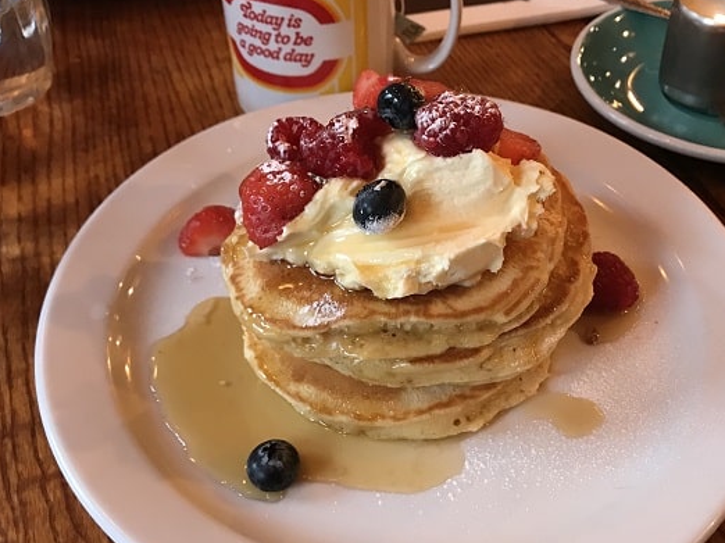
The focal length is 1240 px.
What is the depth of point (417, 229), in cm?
46.4
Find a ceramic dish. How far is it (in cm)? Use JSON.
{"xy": [513, 478], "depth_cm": 45.7}
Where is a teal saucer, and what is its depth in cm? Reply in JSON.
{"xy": [702, 135], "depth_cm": 58.2}
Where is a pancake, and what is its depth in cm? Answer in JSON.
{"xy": [417, 333], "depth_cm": 47.0}
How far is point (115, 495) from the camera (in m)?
0.435
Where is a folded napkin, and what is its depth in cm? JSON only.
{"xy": [550, 2], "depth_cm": 66.9}
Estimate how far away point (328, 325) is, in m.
0.463
